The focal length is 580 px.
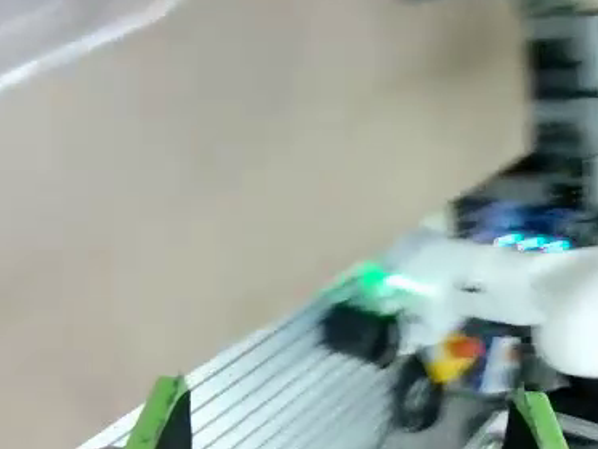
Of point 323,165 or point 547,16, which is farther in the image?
point 547,16

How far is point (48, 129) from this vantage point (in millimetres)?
420

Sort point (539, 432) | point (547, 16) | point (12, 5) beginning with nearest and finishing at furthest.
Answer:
point (539, 432) < point (12, 5) < point (547, 16)

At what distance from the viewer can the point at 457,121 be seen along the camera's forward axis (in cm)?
80.1

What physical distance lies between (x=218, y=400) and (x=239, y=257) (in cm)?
27.7

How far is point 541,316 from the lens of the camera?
0.731 meters

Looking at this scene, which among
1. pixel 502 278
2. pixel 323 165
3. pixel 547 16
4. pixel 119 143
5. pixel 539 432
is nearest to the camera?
pixel 539 432

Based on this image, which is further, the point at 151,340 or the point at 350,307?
the point at 350,307

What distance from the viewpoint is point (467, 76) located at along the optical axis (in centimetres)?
80.8

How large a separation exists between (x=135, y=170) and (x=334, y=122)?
24.4 centimetres

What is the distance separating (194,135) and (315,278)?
21.5cm

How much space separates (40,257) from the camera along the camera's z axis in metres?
0.425

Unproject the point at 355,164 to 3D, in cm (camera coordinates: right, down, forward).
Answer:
(6.4, -6.9, 66.0)

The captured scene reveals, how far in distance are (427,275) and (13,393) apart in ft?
2.017

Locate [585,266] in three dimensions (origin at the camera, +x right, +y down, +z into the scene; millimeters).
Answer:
(389, 54, 722)

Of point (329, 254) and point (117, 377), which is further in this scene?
point (329, 254)

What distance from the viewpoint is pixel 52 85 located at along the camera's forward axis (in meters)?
0.417

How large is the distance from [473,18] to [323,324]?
51.2cm

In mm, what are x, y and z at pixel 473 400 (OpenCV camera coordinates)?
(341, 341, 1066)

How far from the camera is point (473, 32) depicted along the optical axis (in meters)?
0.811

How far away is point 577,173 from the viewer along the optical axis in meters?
1.821

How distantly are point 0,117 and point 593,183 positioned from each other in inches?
71.56

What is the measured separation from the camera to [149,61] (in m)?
0.473
